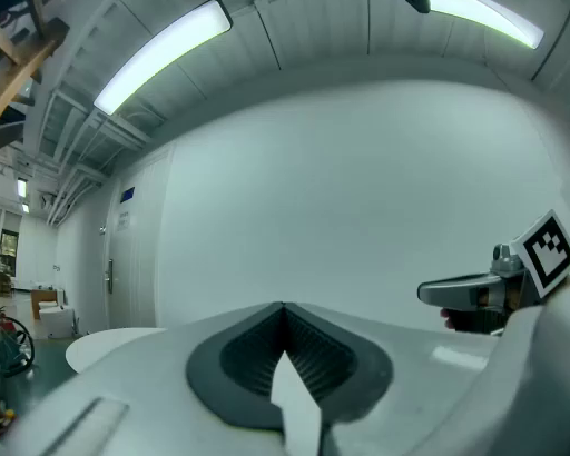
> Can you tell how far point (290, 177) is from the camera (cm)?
78.0 cm
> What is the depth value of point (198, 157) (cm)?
97.7 cm
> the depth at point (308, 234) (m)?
0.715 m
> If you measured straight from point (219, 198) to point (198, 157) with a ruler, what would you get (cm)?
38.7 cm
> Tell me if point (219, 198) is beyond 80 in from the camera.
no
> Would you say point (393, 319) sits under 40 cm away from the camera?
no
